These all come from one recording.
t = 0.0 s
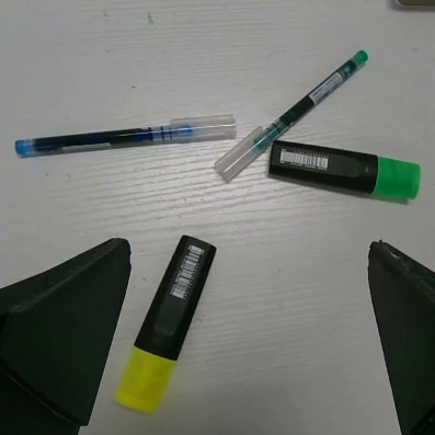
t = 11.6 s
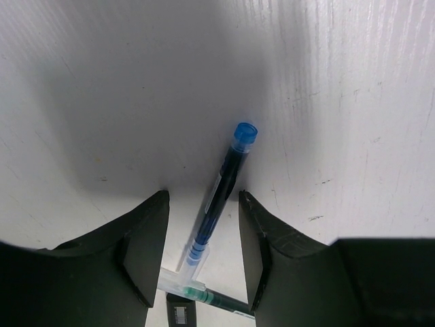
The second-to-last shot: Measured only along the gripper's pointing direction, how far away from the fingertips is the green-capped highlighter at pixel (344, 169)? Estimated 4.7 inches.
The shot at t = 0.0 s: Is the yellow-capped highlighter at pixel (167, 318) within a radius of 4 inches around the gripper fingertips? Nope.
